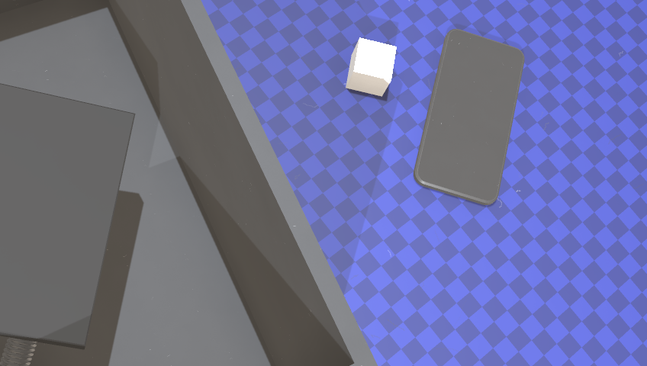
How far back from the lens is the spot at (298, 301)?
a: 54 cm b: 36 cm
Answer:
a
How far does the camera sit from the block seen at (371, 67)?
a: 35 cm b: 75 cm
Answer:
b
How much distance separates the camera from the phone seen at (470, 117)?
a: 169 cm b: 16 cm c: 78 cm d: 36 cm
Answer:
c
